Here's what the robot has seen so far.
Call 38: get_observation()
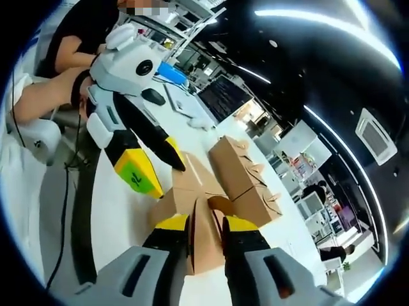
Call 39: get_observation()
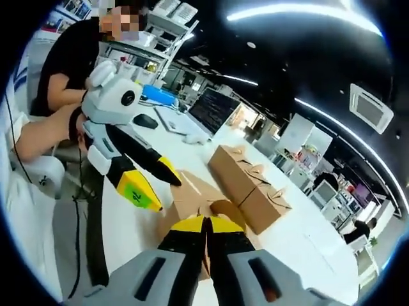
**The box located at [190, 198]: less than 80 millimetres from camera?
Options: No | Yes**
No

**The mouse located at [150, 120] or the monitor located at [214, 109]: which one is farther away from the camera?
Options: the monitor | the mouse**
the monitor

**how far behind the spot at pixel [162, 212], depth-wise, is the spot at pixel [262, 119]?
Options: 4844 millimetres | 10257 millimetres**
4844 millimetres

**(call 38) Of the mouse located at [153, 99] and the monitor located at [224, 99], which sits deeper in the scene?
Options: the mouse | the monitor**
the monitor

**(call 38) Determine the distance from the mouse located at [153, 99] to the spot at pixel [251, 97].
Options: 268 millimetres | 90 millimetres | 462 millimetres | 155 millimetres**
462 millimetres

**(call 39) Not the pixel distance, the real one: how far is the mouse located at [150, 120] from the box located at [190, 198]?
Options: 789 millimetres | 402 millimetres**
402 millimetres

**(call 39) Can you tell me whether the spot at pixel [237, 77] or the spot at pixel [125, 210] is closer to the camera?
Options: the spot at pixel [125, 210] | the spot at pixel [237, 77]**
the spot at pixel [125, 210]

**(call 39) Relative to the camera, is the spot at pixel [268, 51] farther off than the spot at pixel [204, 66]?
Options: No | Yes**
No

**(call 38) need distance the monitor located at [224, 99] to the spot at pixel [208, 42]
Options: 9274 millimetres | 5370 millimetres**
5370 millimetres

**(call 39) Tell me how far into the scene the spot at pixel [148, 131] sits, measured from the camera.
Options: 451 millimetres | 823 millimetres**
451 millimetres

